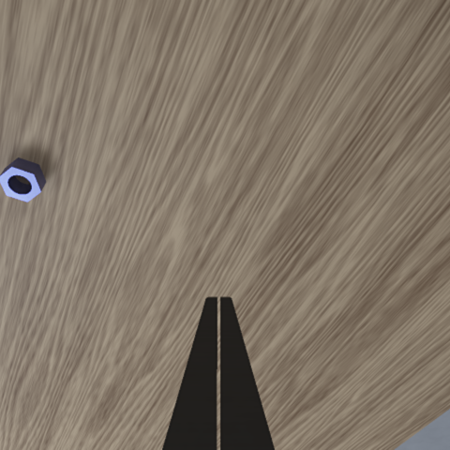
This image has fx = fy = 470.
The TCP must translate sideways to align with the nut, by 9.1 centimeters left.
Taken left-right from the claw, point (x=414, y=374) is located 13.0 centimeters right.
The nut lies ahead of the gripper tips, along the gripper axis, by 8.1 centimeters.
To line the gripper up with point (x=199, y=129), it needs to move 0.8 centimeters left.
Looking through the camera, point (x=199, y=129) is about 19.8 centimeters away.
